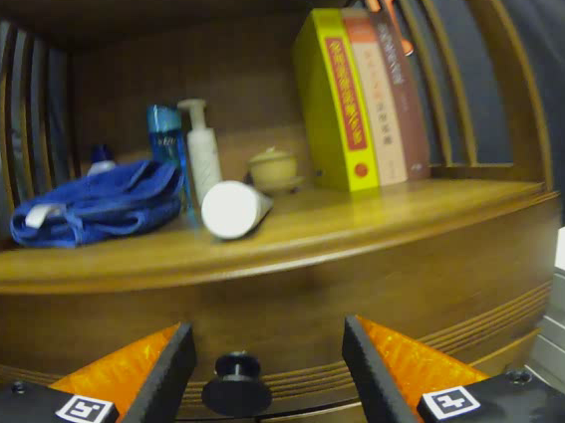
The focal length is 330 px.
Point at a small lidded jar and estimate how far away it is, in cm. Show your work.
Location: (275, 168)
Edge pixels: (251, 179), (298, 164)
Apparent span = √((298 − 251)² + (179 − 164)²) = 49 px
Actual span ≈ 7.5 cm
Depth = focal length × actual span ÷ apparent span = 330 × 7.5 ÷ 49 = 50.5 cm
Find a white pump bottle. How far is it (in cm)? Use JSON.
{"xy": [202, 145], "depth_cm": 49.8}
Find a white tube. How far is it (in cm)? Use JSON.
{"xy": [234, 209], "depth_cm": 21.5}
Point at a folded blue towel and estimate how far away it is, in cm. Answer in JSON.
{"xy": [99, 203], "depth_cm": 28.8}
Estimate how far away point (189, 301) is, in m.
0.184
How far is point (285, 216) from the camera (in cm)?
29.5
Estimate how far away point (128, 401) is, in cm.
7.3
